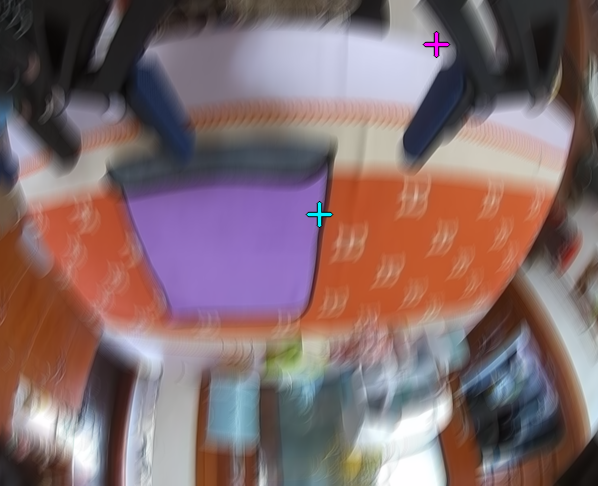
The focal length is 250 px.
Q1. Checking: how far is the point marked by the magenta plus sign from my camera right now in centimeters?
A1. 19.4

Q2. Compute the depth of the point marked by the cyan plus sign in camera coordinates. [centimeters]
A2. 33.2

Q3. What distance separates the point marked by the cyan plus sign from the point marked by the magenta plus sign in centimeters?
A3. 28.4

